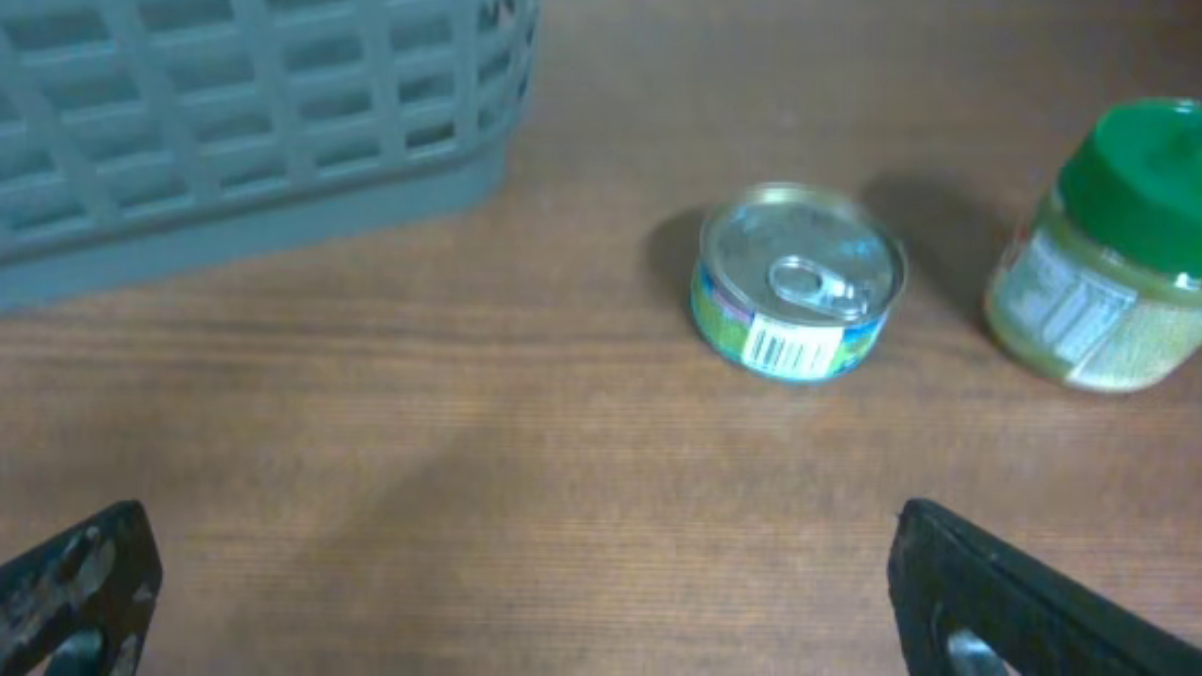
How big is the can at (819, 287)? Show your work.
True span ≈ 7.0 cm
Opposite edges: (697, 265), (894, 301)
Apparent span = sqrt((894 - 697)^2 + (301 - 265)^2) = 200 px
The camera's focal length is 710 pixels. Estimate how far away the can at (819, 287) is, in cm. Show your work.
Depth = focal length * true span / apparent span = 710 * 7.0 / 200 = 24.9 cm
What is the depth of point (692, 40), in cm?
44.2
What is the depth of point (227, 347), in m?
0.282
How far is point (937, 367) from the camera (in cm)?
27.2
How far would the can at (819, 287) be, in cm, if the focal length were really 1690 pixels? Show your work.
Depth = focal length * true span / apparent span = 1690 * 7.0 / 200 = 59.1 cm
